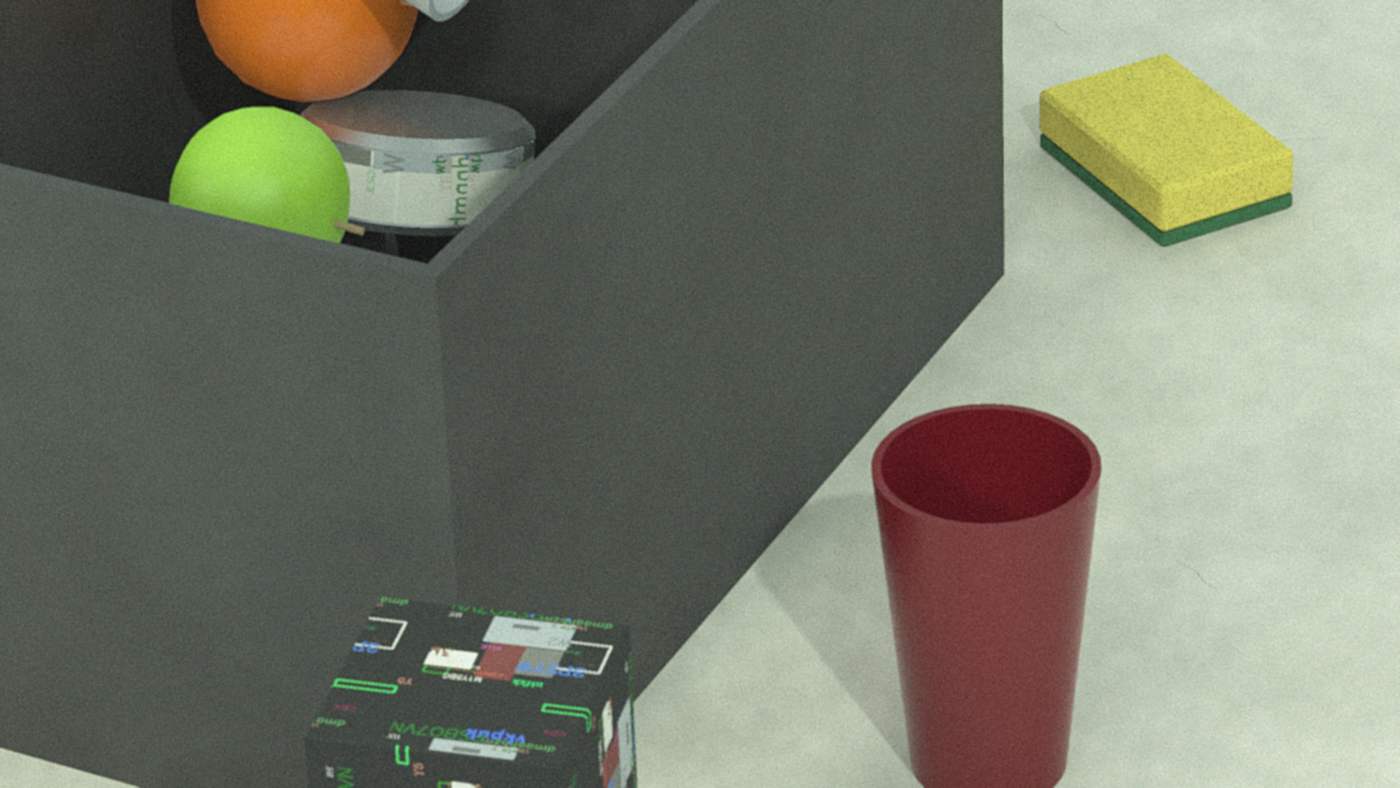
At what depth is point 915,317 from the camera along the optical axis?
2.004m

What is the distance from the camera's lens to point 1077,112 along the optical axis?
212.2 centimetres

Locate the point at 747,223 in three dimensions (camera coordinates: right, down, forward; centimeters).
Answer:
(1.5, -5.5, 185.4)

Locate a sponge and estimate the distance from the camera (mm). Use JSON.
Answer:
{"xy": [1166, 149], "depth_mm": 2096}

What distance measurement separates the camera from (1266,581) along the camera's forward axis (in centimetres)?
190.1

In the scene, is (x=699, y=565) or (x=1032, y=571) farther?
(x=699, y=565)

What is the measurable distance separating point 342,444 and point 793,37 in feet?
0.786

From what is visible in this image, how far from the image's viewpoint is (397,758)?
4.933 feet

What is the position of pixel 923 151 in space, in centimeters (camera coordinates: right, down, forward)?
(7.7, -8.4, 197.7)

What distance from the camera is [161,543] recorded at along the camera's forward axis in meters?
1.764

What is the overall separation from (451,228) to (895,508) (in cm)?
32.1

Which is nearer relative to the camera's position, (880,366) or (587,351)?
(587,351)

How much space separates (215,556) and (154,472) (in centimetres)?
3.2

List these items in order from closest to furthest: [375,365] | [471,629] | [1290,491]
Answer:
[471,629] → [375,365] → [1290,491]

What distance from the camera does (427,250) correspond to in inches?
82.54

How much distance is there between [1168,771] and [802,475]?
196mm

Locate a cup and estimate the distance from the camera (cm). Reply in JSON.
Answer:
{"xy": [987, 587], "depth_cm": 174.4}

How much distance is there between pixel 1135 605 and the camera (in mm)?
1892

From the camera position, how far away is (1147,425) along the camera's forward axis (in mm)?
1985
